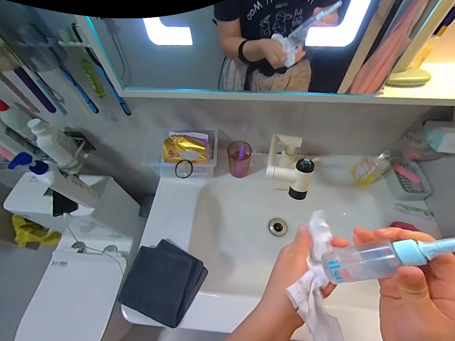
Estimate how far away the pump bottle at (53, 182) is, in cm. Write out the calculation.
Opposite edges: (14, 157), (98, 199)
True span across the line of sight ≈ 28.8 cm
Span in the image = √((98 − 14)² + (199 − 157)²) = 94 px
Focal length ≈ 210 px
Distance = focal length × true span ÷ span in the image = 210 × 28.8 ÷ 94 = 64.3 cm
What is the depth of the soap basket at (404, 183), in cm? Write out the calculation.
Opposite edges: (385, 179), (427, 179)
True span across the line of sight ≈ 12.4 cm
Span in the image = 427 − 385 = 42 px
Distance = focal length × true span ÷ span in the image = 210 × 12.4 ÷ 42 = 62.0 cm
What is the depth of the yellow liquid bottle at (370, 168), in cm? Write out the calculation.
Opposite edges: (354, 180), (390, 152)
True span across the line of sight ≈ 13.1 cm
Span in the image = √((390 − 354)² + (180 − 152)²) = 46 px
Distance = focal length × true span ÷ span in the image = 210 × 13.1 ÷ 46 = 59.8 cm
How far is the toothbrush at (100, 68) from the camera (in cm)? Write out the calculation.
Opposite edges: (72, 23), (129, 115)
True span across the line of sight ≈ 21.3 cm
Span in the image = √((129 − 72)² + (115 − 23)²) = 108 px
Distance = focal length × true span ÷ span in the image = 210 × 21.3 ÷ 108 = 41.4 cm
